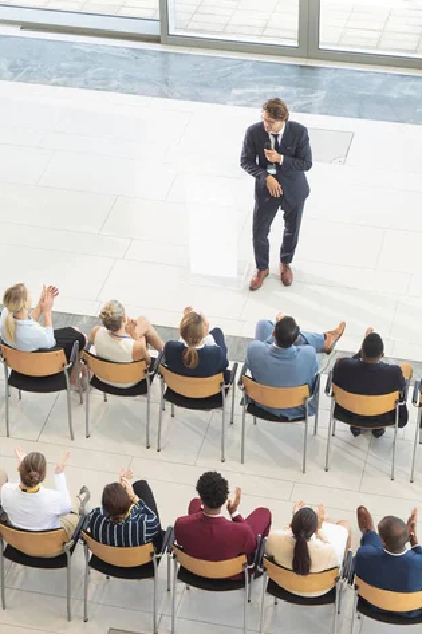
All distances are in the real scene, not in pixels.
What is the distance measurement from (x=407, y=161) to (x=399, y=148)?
22 centimetres

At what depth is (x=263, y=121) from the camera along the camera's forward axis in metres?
8.30

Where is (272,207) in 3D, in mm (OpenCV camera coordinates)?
(425, -758, 8586)

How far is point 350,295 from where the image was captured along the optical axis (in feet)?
28.7

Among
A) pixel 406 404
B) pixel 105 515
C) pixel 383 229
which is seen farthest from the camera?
pixel 383 229

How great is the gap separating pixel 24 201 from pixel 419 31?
406cm

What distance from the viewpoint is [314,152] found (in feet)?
33.6

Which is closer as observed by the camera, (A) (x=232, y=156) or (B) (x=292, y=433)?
(B) (x=292, y=433)

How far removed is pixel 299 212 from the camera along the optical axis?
8619mm

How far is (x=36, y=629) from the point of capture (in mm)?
6437

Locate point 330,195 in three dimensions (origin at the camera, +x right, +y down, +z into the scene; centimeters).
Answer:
(93, -95, 975)

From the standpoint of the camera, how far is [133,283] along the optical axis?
891 centimetres

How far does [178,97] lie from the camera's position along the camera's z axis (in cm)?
1108

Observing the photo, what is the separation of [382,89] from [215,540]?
6180 mm

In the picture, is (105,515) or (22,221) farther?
(22,221)

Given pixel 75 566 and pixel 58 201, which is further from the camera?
pixel 58 201

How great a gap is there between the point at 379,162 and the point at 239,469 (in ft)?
12.1

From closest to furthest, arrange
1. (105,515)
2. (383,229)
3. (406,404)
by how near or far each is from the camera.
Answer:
(105,515) < (406,404) < (383,229)

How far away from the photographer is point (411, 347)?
8288mm

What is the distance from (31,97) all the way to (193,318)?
4781 mm

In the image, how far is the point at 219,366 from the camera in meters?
7.16

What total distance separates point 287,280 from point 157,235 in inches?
45.0

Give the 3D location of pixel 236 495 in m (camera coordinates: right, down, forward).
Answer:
(0.13, 0.94, 6.53)
